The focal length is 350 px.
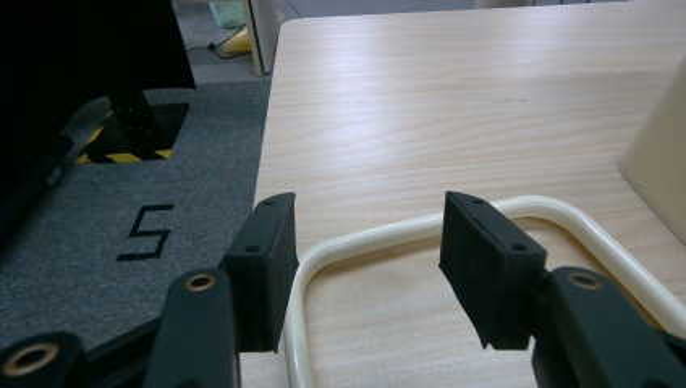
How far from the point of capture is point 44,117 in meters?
1.080

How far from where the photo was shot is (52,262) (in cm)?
94.2

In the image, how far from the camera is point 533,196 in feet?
0.621

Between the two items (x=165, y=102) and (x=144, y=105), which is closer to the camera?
(x=144, y=105)

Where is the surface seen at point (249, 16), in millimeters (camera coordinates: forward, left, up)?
(1497, 396, 765)

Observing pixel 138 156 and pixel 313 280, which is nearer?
pixel 313 280

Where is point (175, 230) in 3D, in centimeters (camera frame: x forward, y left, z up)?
(100.6, 48.0, -10.2)

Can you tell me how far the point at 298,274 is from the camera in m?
0.161

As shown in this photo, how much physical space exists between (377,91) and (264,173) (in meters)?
0.127

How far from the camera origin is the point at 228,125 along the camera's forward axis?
136.3 cm

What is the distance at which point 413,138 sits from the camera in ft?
0.814

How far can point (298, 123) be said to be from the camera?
263 mm

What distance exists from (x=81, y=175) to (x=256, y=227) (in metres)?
1.401

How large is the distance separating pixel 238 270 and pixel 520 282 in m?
0.057

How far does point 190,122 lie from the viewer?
1387 millimetres

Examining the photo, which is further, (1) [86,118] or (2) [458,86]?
(1) [86,118]

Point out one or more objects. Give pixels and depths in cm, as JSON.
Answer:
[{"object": "wooden table", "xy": [452, 97], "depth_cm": 28.4}, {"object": "cream loop handle", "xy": [558, 214], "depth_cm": 18.4}]

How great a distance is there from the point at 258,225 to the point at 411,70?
274mm
